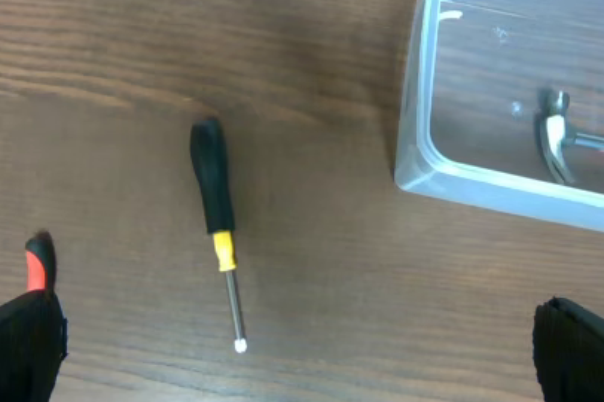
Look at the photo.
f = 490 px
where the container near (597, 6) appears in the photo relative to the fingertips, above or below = above
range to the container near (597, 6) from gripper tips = 0.39 m
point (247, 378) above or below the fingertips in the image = below
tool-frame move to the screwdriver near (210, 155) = left by 0.06 m, then down by 0.07 m, then forward by 0.22 m
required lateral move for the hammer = right
